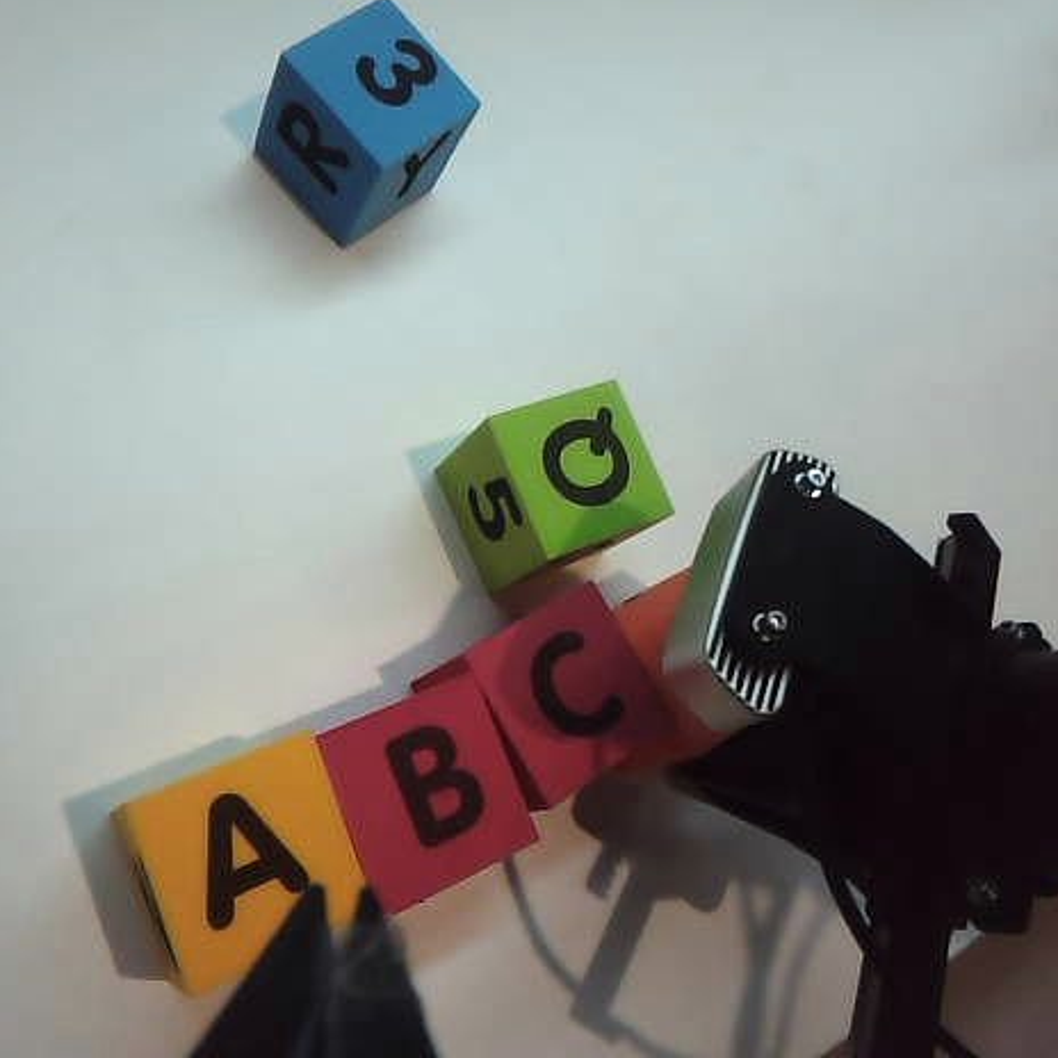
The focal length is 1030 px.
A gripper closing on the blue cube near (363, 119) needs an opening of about 7.3 centimetres.
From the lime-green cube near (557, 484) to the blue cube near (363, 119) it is 13.6 centimetres.
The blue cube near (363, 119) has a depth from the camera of 34.1 centimetres.
